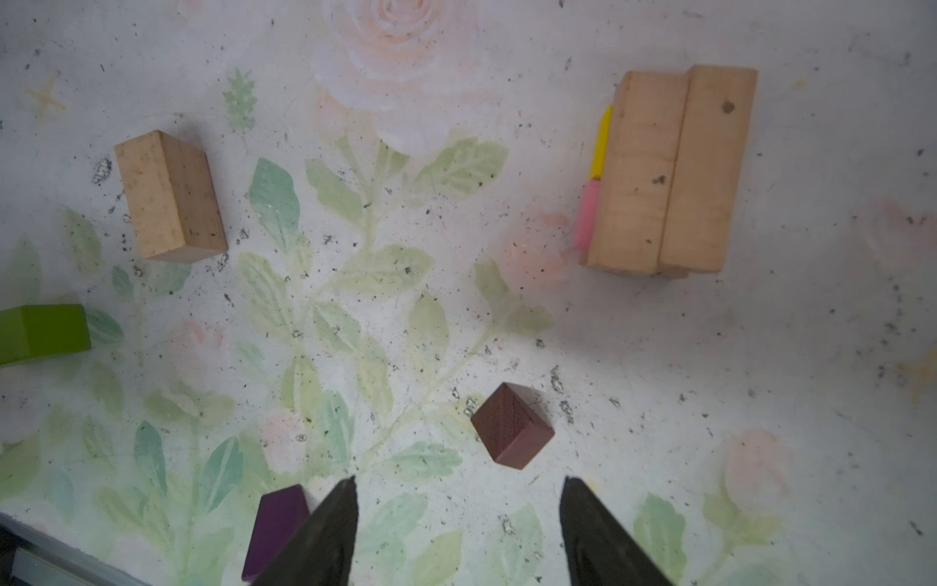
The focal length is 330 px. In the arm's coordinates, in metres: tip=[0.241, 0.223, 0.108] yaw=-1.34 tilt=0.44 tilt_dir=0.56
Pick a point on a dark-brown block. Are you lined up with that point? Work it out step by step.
Dark-brown block: at (511, 432)
Where the gripper would land: (481, 393)
Gap right in the picture ≈ 0.017 m
Gap up in the picture ≈ -0.014 m
Picture right, in the arm's axes = (cos(yaw), sin(yaw)) = (cos(-1.34), sin(-1.34)) = (0.229, -0.973)
Picture up, in the arm's axes = (-sin(yaw), cos(yaw)) = (0.973, 0.229)
Move = gap right · picture right + gap up · picture up = 0.017 · (0.229, -0.973) + (-0.014) · (0.973, 0.229) = (-0.010, -0.020) m
New position = tip + move = (0.241, 0.223) + (-0.010, -0.020) = (0.231, 0.203) m
Length of the move = √((-0.010)² + (-0.020)²) = 0.022 m
Lined up (within 0.02 m)? 0.022 ≥ 0.02, so no
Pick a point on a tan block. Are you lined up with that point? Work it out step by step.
Tan block: at (170, 196)
Where the gripper would land: (481, 393)
Gap right in the picture ≈ -0.168 m
Gap up in the picture ≈ 0.104 m
Picture right, in the arm's axes = (cos(yaw), sin(yaw)) = (cos(-1.34), sin(-1.34)) = (0.229, -0.973)
Picture up, in the arm's axes = (-sin(yaw), cos(yaw)) = (0.973, 0.229)
Move = gap right · picture right + gap up · picture up = -0.168 · (0.229, -0.973) + 0.104 · (0.973, 0.229) = (0.063, 0.187) m
New position = tip + move = (0.241, 0.223) + (0.063, 0.187) = (0.304, 0.410) m
Length of the move = √(0.063² + 0.187²) = 0.197 m
Lined up (within 0.02 m)? 0.197 ≥ 0.02, so no
